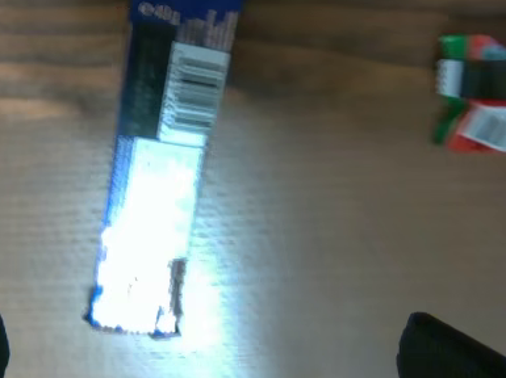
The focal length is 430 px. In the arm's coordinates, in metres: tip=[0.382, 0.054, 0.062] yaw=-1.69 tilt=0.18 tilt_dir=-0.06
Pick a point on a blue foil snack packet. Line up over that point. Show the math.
Blue foil snack packet: pixel (185, 4)
Where the gripper would land: (198, 232)
Gap right in the image ≈ -0.004 m
Gap up in the image ≈ 0.075 m
Image right, in the arm's axes = (cos(yaw), sin(yaw)) = (cos(-1.69), sin(-1.69)) = (-0.119, -0.993)
Image up, in the arm's axes = (-sin(yaw), cos(yaw)) = (0.993, -0.119)
Move = gap right × image right + gap up × image up = -0.004 × (-0.119, -0.993) + 0.075 × (0.993, -0.119) = (0.075, -0.005) m
New position = tip + move = (0.382, 0.054) + (0.075, -0.005) = (0.457, 0.049) m
Distance to move = √(0.075² + (-0.005)²) = 0.075 m
Already lined up (within 0.02 m)? 0.075 ≥ 0.02, so no
